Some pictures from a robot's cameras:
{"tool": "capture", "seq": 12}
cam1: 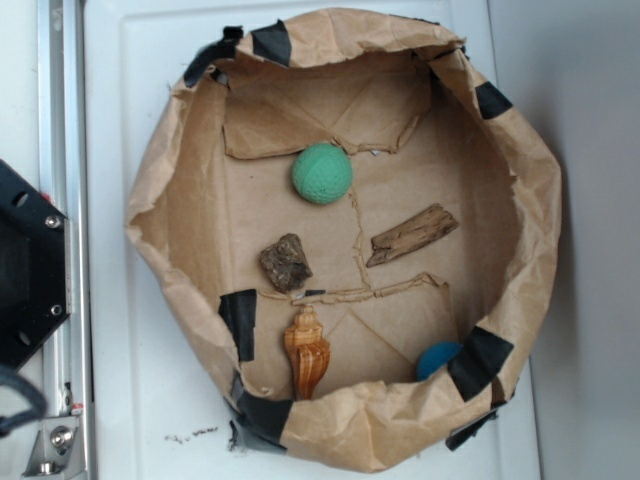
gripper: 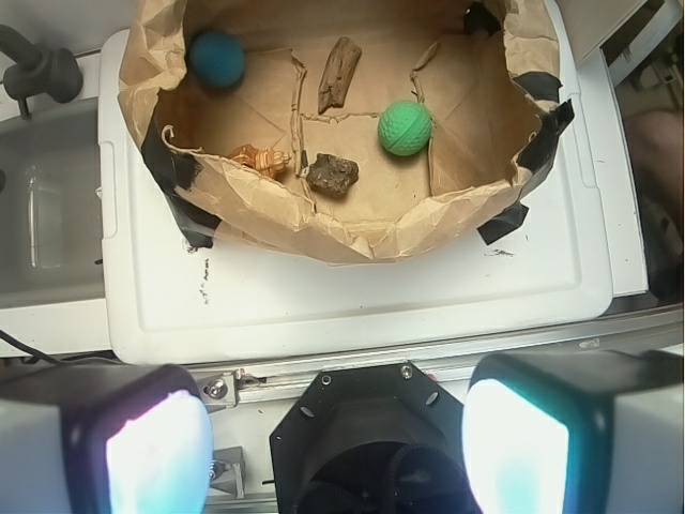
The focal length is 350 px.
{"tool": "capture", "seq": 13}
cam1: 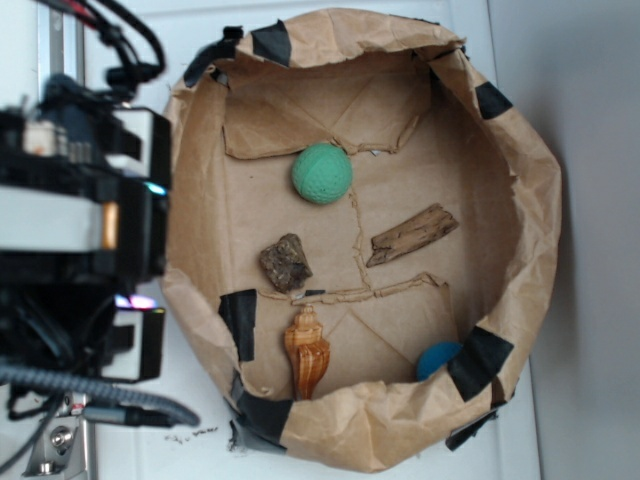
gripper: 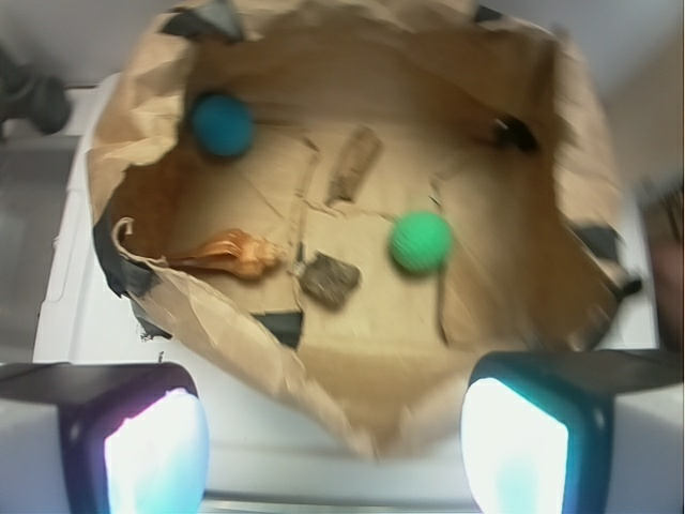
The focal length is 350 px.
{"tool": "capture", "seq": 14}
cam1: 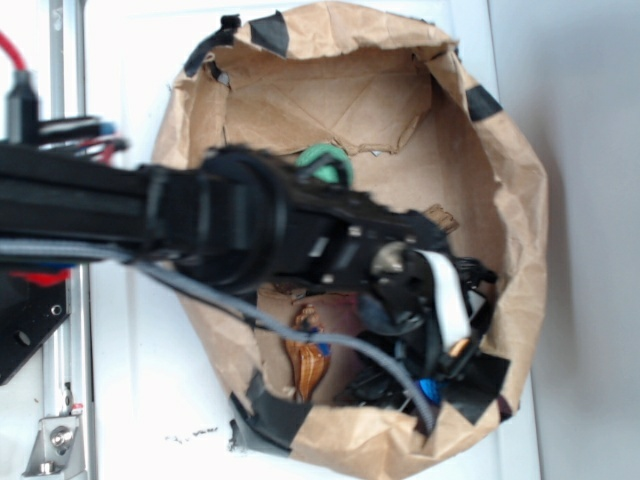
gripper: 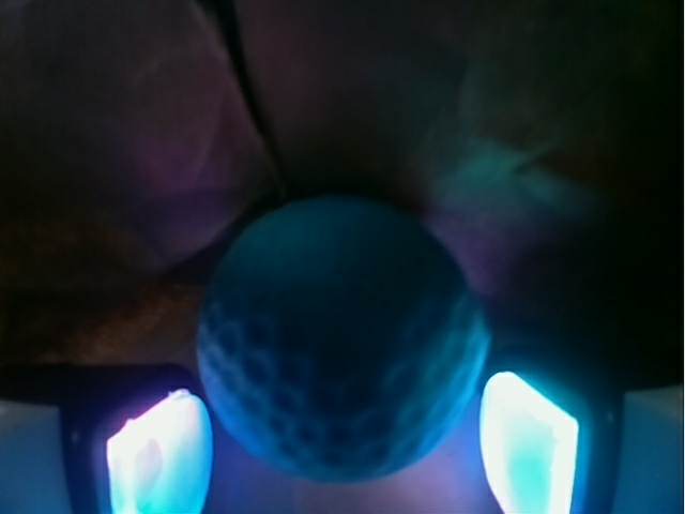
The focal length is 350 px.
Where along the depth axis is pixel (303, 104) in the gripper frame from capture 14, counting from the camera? Pixel (303, 104) in the gripper frame from capture 14 is at a depth of 7.2 cm.
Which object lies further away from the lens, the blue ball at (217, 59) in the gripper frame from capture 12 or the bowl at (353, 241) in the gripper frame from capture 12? Of the pair the blue ball at (217, 59) in the gripper frame from capture 12 and the bowl at (353, 241) in the gripper frame from capture 12, the one farther out is the blue ball.
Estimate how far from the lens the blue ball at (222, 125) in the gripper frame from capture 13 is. As far as I can tell, the blue ball at (222, 125) in the gripper frame from capture 13 is 23.2 cm from the camera.
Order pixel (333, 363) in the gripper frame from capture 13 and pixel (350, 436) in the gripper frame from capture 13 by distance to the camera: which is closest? Checking pixel (333, 363) in the gripper frame from capture 13 against pixel (350, 436) in the gripper frame from capture 13, the one with less depth is pixel (350, 436) in the gripper frame from capture 13.
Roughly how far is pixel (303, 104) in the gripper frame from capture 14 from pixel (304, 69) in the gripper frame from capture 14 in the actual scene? In the real scene, pixel (303, 104) in the gripper frame from capture 14 and pixel (304, 69) in the gripper frame from capture 14 are separated by 0.7 cm, point to point.
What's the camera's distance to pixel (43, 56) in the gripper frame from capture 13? Relative to the camera, pixel (43, 56) in the gripper frame from capture 13 sits at a depth of 25.5 cm.
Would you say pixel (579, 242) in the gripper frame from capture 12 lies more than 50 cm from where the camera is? No
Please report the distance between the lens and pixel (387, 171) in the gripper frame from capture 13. The distance between the camera and pixel (387, 171) in the gripper frame from capture 13 comes out to 26.4 cm.
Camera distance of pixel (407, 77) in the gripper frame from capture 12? The picture puts pixel (407, 77) in the gripper frame from capture 12 at a depth of 28.6 cm.
